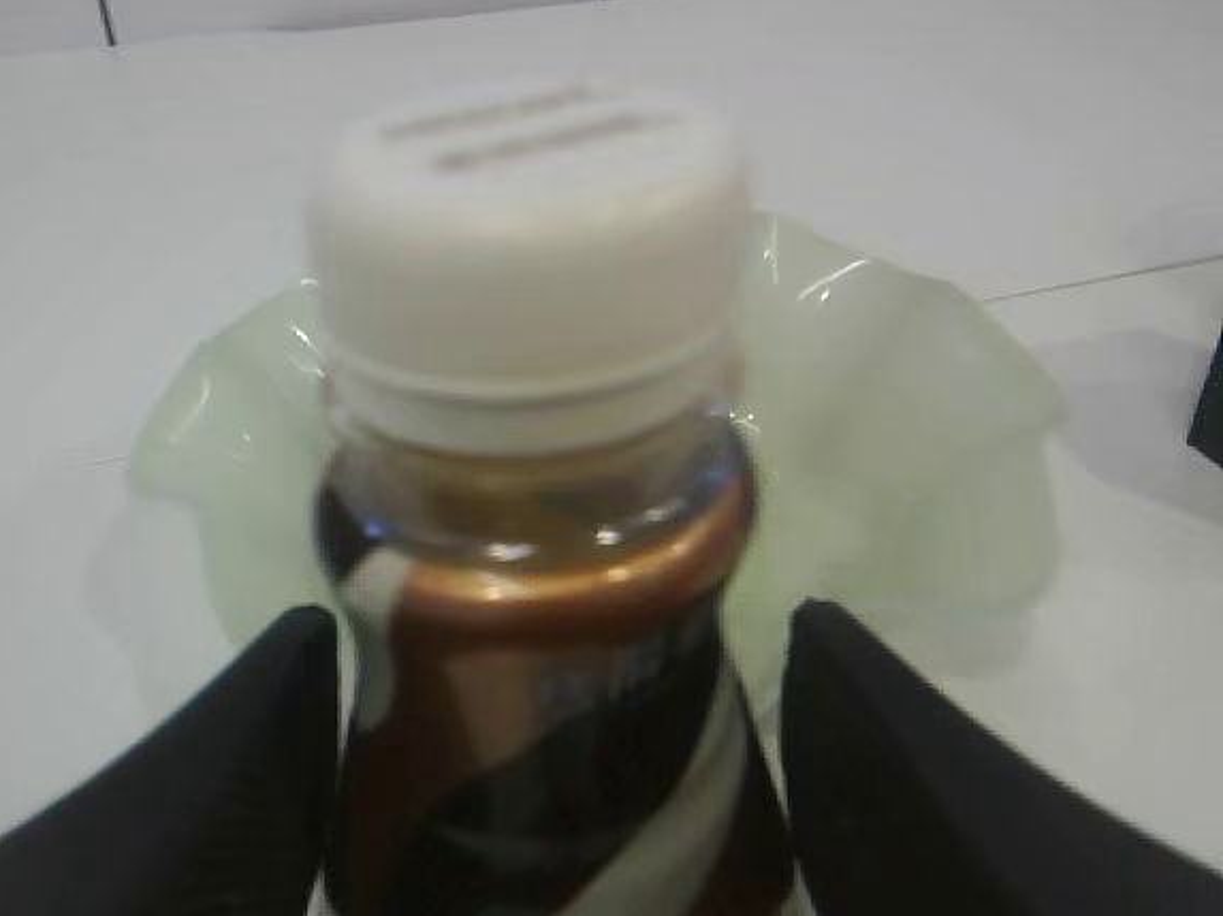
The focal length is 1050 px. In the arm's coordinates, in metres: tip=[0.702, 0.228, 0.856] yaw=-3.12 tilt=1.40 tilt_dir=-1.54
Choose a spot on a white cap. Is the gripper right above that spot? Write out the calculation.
White cap: at (532, 246)
Spot straight below the gripper: below the image
Offset right in the image ≈ -0.003 m
Offset up in the image ≈ -0.024 m (as if seen from straight overhead; perspective puts the point's pixel above the landing spot)
Image right, in the arm's axes = (cos(yaw), sin(yaw)) = (cos(-3.12), sin(-3.12)) = (-1.000, -0.022)
Image up, in the arm's axes = (-sin(yaw), cos(yaw)) = (0.022, -1.000)
Move = offset right × image right + offset up × image up = -0.003 × (-1.000, -0.022) + (-0.024) × (0.022, -1.000) = (0.002, 0.024) m
Target = tip + move = (0.702, 0.228) + (0.002, 0.024) = (0.704, 0.252) m
Distance to move = √(0.002² + 0.024²) = 0.024 m
Lined up (within 0.02 m)? 0.024 ≥ 0.02, so no
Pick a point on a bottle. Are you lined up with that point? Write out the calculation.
Bottle: at (532, 513)
Spot straight below the gripper: below the image
Offset right in the image ≈ -0.003 m
Offset up in the image ≈ -0.026 m (as if seen from straight overhead; perspective puts the point's pixel above the landing spot)
Image right, in the arm's axes = (cos(yaw), sin(yaw)) = (cos(-3.12), sin(-3.12)) = (-1.000, -0.022)
Image up, in the arm's axes = (-sin(yaw), cos(yaw)) = (0.022, -1.000)
Move = offset right × image right + offset up × image up = -0.003 × (-1.000, -0.022) + (-0.026) × (0.022, -1.000) = (0.002, 0.026) m
Target = tip + move = (0.702, 0.228) + (0.002, 0.026) = (0.704, 0.254) m
Distance to move = √(0.002² + 0.026²) = 0.026 m
Lined up (within 0.02 m)? 0.026 ≥ 0.02, so no
